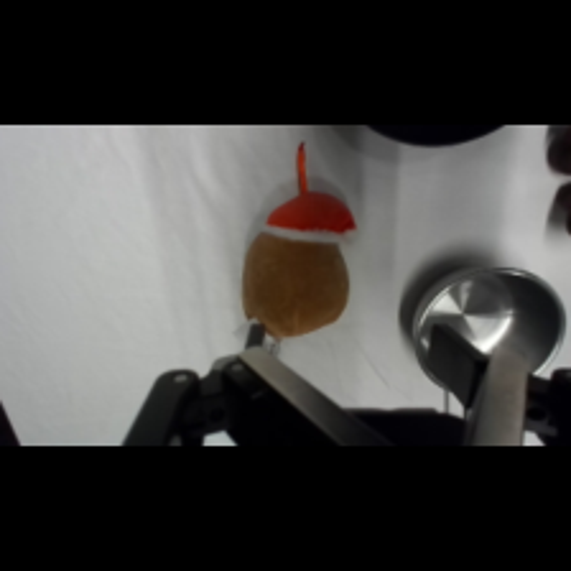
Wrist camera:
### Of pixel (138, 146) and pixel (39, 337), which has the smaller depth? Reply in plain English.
Pixel (138, 146) is closer.

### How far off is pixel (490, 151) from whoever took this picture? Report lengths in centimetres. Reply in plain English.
Somewhere near 28.1cm.

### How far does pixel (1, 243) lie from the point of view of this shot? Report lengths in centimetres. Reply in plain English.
32.9cm or so.

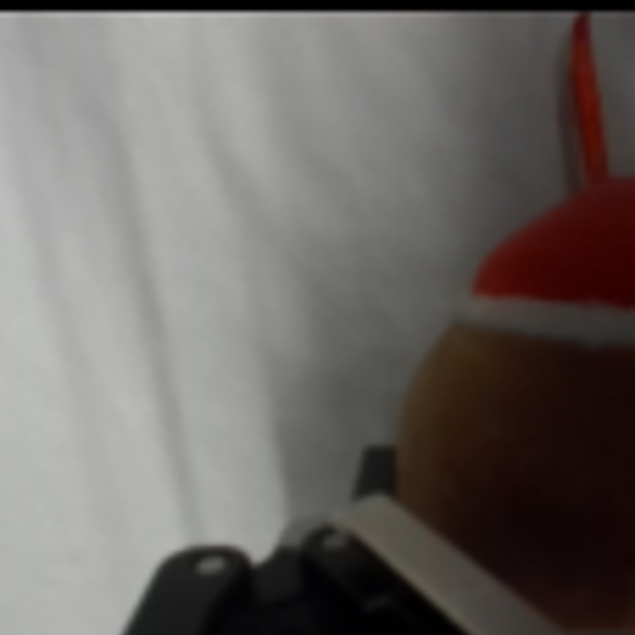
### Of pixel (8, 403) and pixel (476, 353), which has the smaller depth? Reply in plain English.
Pixel (476, 353) is closer.

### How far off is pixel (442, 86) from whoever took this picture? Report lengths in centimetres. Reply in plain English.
Somewhere near 19.5cm.

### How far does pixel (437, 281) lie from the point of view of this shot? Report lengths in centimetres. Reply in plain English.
20.3cm or so.

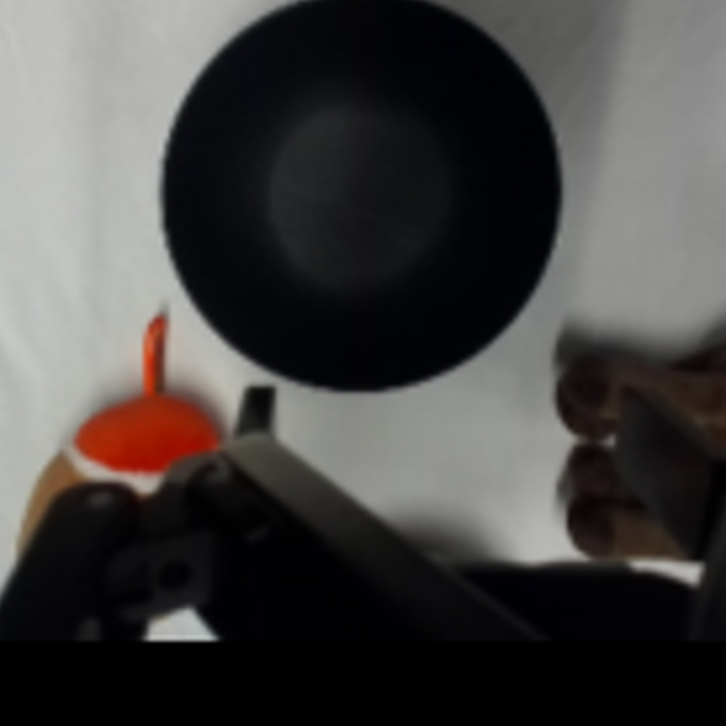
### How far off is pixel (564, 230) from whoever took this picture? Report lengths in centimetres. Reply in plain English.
Somewhere near 34.3cm.

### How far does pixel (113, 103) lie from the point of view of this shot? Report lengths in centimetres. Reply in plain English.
32.3cm or so.

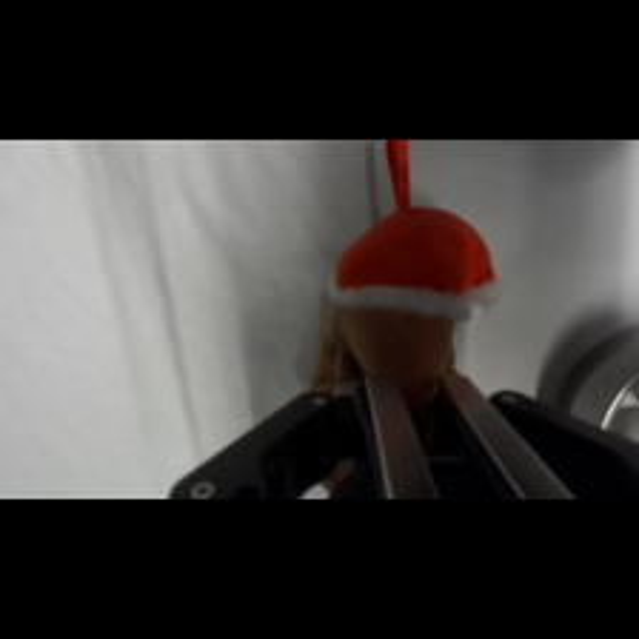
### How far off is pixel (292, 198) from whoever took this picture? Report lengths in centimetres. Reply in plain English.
Somewhere near 20.2cm.

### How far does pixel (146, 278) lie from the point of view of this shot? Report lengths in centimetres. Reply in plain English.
21.3cm or so.

